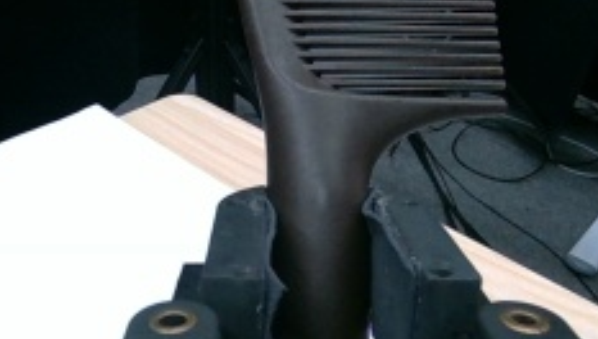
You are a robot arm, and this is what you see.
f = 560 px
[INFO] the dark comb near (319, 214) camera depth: 3.6 inches
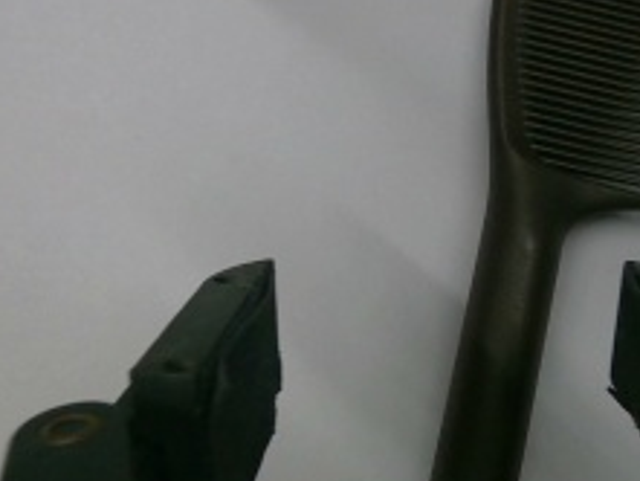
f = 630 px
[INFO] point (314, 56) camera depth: 6.6 inches
